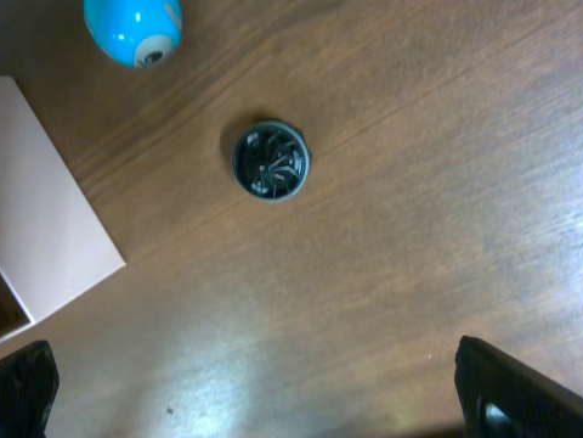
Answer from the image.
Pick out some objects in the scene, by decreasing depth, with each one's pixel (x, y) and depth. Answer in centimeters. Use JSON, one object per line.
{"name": "black round container", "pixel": [271, 159], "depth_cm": 25.6}
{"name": "blue toy ball", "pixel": [134, 33], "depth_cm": 23.2}

